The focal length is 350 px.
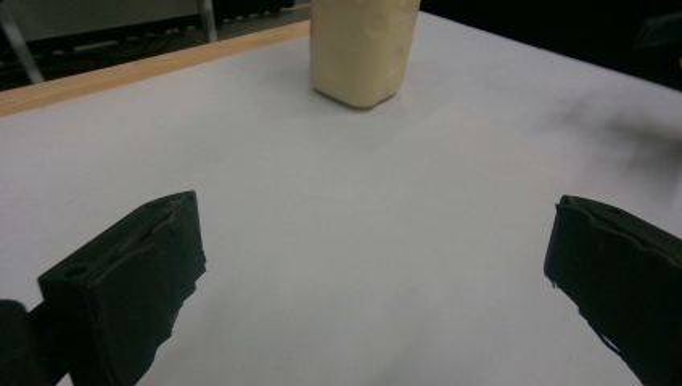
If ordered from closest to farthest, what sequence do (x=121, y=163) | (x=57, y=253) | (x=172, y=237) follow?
(x=172, y=237) < (x=57, y=253) < (x=121, y=163)

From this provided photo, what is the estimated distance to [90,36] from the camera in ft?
4.96

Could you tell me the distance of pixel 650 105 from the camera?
17.14 inches

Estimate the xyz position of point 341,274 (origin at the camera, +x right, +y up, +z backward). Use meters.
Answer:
(0.000, -0.049, -0.210)

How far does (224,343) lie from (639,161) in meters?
0.40

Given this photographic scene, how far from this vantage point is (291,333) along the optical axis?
0.18 metres

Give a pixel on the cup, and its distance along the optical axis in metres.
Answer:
(362, 49), 0.309 metres

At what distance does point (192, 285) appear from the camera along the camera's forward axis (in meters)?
0.08

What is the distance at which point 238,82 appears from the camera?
1.245 feet

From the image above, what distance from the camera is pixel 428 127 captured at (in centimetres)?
34.6

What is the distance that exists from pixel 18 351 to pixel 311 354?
0.14 metres

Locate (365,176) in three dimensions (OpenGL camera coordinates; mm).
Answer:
(20, 14, -281)

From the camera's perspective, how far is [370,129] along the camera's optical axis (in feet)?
1.10

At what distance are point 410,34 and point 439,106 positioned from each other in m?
0.08

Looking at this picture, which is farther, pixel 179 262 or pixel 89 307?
pixel 179 262

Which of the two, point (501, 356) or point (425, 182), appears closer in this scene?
point (501, 356)

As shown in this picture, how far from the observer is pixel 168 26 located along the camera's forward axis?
2037 mm

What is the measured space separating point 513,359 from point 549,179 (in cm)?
18.0
